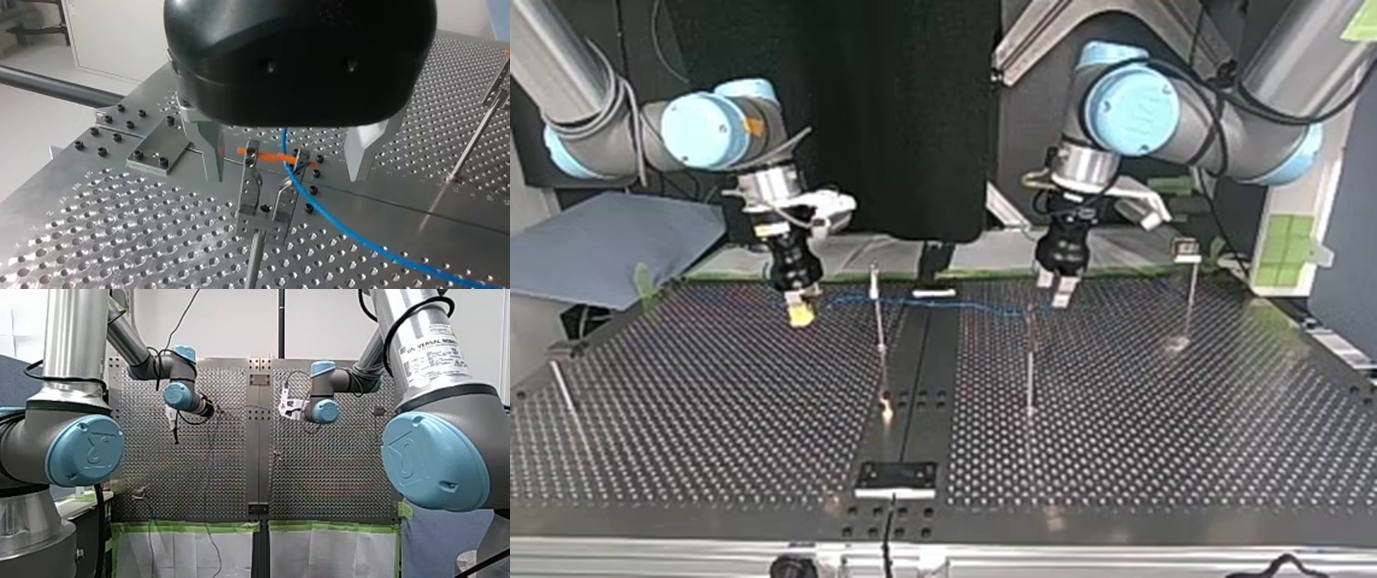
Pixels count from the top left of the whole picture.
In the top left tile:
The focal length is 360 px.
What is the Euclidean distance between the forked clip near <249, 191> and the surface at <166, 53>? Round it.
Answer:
Approx. 168 cm
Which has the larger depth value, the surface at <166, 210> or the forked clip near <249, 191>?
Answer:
The surface at <166, 210>
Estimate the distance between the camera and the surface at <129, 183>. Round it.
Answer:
Approx. 39 cm
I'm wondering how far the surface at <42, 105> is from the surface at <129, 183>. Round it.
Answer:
Approx. 155 cm
